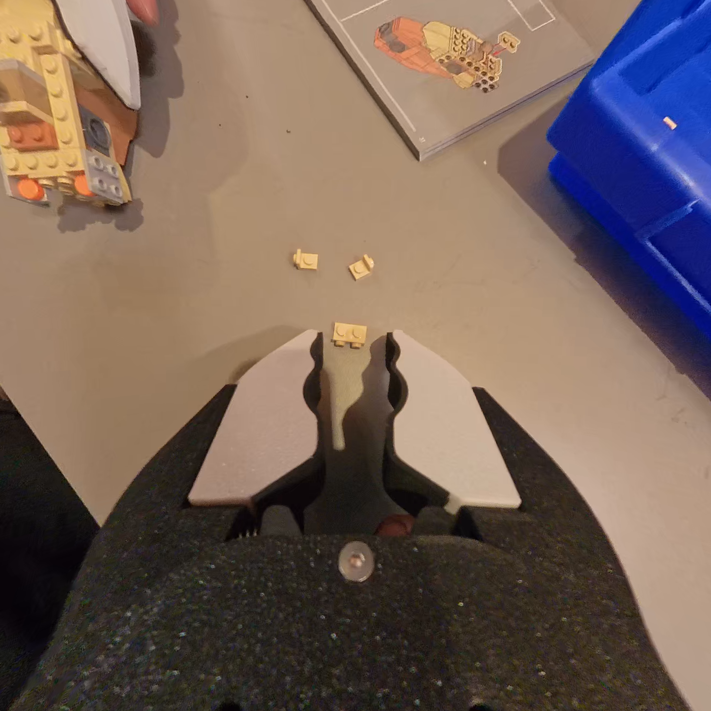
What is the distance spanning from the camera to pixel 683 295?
145 mm

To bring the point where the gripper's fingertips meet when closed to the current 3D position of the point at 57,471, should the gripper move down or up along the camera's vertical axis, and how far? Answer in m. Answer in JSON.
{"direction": "down", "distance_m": 0.074}

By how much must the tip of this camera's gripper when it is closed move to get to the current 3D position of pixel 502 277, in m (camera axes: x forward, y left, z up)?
(0.015, -0.078, 0.032)

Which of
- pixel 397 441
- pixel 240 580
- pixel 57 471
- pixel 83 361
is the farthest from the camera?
pixel 57 471

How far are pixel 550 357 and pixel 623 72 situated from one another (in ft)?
0.399

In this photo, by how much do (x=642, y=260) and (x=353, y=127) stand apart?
169 millimetres

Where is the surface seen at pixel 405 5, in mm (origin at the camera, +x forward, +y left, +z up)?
(176, -30, 206)

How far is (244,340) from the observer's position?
0.488ft

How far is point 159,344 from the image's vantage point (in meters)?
0.147

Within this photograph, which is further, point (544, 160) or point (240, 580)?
point (544, 160)

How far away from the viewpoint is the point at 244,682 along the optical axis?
38mm

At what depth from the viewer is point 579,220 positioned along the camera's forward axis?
0.541 feet

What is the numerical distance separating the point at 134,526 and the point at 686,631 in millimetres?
231

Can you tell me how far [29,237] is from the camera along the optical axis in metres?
0.151

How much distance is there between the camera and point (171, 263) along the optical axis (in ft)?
0.500

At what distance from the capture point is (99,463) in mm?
138

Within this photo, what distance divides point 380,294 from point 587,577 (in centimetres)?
12.8

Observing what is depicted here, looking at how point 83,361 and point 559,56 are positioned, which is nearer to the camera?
point 83,361

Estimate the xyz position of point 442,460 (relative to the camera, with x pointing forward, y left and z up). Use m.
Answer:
(0.071, -0.021, -0.025)

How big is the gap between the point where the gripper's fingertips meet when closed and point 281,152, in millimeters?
111

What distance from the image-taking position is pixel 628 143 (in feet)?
0.385

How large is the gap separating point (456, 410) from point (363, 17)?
230 millimetres

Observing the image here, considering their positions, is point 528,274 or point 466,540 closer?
point 466,540

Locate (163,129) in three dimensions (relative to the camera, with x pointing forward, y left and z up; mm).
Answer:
(162, 104, 123)

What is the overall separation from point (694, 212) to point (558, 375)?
0.080 m

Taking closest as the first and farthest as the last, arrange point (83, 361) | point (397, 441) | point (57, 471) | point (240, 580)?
point (240, 580), point (397, 441), point (83, 361), point (57, 471)

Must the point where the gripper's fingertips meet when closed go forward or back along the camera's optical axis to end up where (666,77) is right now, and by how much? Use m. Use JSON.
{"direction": "forward", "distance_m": 0.031}
